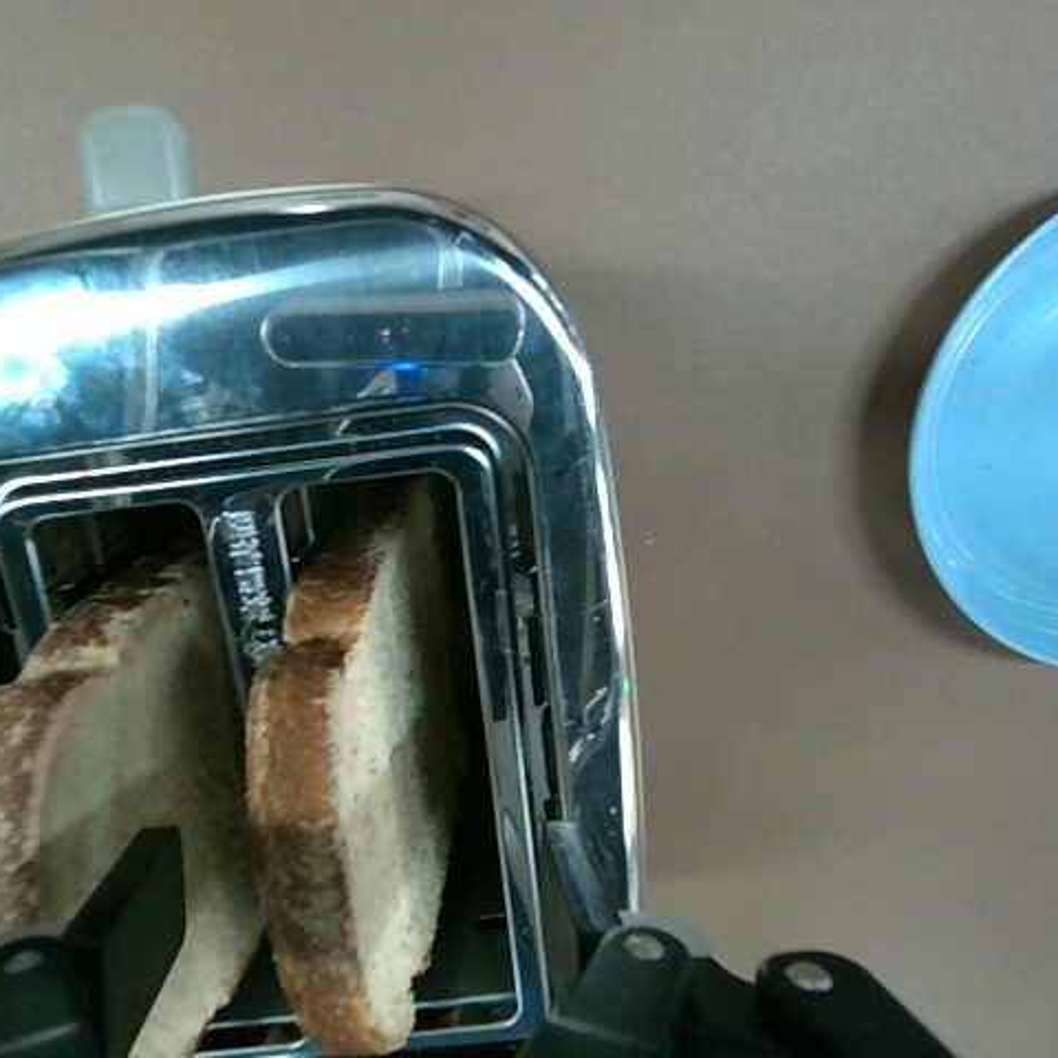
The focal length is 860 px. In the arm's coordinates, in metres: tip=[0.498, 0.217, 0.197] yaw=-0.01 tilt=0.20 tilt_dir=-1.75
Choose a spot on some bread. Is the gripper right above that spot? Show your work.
Bread: pixel (353, 717)
Going straight down, the gripper lands at: (363, 860)
Offset right in the image ~ -0.001 m
Offset up in the image ~ 0.031 m
Image right, in the arm's axes = (cos(yaw), sin(yaw)) = (cos(-0.01), sin(-0.01)) = (1.000, -0.010)
Image up, in the arm's axes = (-sin(yaw), cos(yaw)) = (0.010, 1.000)
Move = offset right * image right + offset up * image up = -0.001 * (1.000, -0.010) + 0.031 * (0.010, 1.000) = (-0.001, 0.031) m
Goal = tip + move = (0.498, 0.217) + (-0.001, 0.031) = (0.497, 0.248) m
Distance to move = sqrt((-0.001)**2 + 0.031**2) = 0.031 m
Lined up (within 0.02 m)? 0.031 >= 0.02, so no
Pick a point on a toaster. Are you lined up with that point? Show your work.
Toaster: pixel (192, 373)
Going straight down, the gripper lands at: (363, 860)
Offset right in the image ~ -0.032 m
Offset up in the image ~ 0.092 m
Image right, in the arm's axes = (cos(yaw), sin(yaw)) = (cos(-0.01), sin(-0.01)) = (1.000, -0.010)
Image up, in the arm's axes = (-sin(yaw), cos(yaw)) = (0.010, 1.000)
Move = offset right * image right + offset up * image up = -0.032 * (1.000, -0.010) + 0.092 * (0.010, 1.000) = (-0.031, 0.092) m
Goal = tip + move = (0.498, 0.217) + (-0.031, 0.092) = (0.467, 0.309) m
Distance to move = sqrt((-0.031)**2 + 0.092**2) = 0.097 m
Lined up (within 0.02 m)? 0.097 >= 0.02, so no
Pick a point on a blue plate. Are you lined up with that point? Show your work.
Blue plate: pixel (1015, 419)
Going straight down, the gripper lands at: (363, 860)
Offset right in the image ~ 0.239 m
Offset up in the image ~ 0.052 m
Image right, in the arm's axes = (cos(yaw), sin(yaw)) = (cos(-0.01), sin(-0.01)) = (1.000, -0.010)
Image up, in the arm's axes = (-sin(yaw), cos(yaw)) = (0.010, 1.000)
Move = offset right * image right + offset up * image up = 0.239 * (1.000, -0.010) + 0.052 * (0.010, 1.000) = (0.240, 0.050) m
Goal = tip + move = (0.498, 0.217) + (0.240, 0.050) = (0.738, 0.267) m
Distance to move = sqrt(0.240**2 + 0.050**2) = 0.245 m
Lined up (within 0.02 m)? 0.245 >= 0.02, so no
